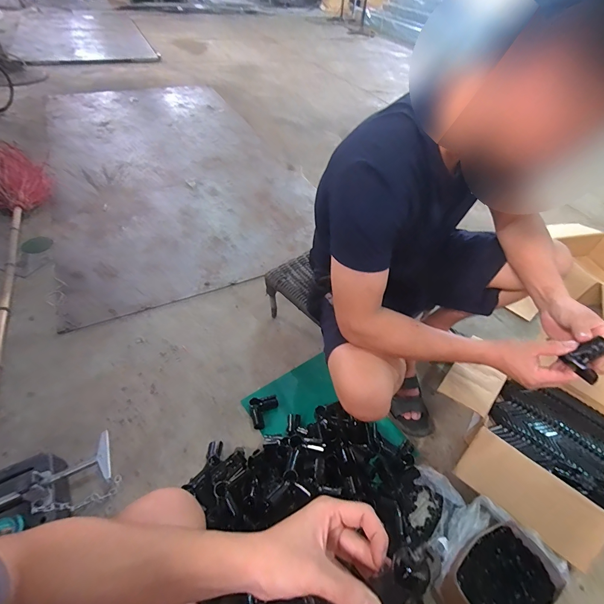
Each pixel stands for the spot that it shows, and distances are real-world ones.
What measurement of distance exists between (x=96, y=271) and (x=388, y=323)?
115.4 cm

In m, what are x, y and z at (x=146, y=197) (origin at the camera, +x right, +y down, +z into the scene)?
(-0.745, -0.504, 1.633)

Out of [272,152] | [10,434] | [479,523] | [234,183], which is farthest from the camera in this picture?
[272,152]

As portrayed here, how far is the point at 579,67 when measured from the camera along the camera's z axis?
41.2 cm

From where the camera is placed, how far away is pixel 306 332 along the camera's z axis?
112.3 cm

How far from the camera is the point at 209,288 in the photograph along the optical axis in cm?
124.2

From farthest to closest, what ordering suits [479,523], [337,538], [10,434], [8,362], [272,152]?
[272,152], [8,362], [10,434], [479,523], [337,538]

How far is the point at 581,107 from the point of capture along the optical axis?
436mm

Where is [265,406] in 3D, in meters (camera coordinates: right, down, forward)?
(-0.102, 0.292, 0.934)

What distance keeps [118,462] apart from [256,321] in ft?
1.806

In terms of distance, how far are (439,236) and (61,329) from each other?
112.3cm

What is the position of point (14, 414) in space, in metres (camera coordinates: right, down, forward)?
(-0.730, 0.285, 0.869)

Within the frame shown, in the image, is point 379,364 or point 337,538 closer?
point 337,538

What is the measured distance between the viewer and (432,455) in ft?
2.898

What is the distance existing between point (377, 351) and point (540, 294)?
35.3cm

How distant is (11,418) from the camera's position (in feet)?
2.836

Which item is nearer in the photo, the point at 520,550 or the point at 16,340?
the point at 520,550

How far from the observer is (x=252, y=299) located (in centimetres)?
122.1

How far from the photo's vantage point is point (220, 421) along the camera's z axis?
90.9 centimetres

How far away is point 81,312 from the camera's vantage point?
1113mm

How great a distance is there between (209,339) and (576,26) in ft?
3.476

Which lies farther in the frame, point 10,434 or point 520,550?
point 10,434

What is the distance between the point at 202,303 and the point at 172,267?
206mm
